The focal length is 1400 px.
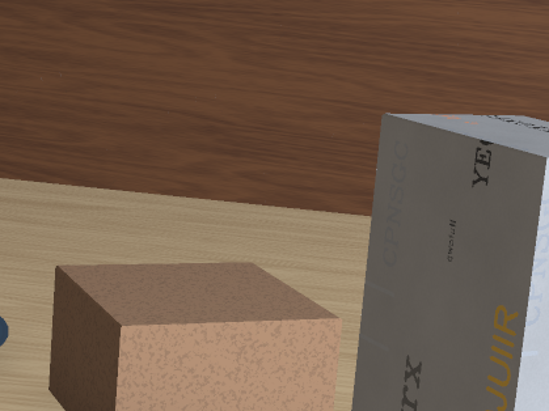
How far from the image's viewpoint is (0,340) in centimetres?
75.6

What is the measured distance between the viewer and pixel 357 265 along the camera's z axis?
3.516 ft

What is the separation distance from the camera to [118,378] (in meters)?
0.62

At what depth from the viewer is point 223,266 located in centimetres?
74.1

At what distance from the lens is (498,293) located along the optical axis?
0.45 metres

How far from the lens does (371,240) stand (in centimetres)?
51.3

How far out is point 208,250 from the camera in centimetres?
107.6

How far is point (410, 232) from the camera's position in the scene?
1.612 feet

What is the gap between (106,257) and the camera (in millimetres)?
1026
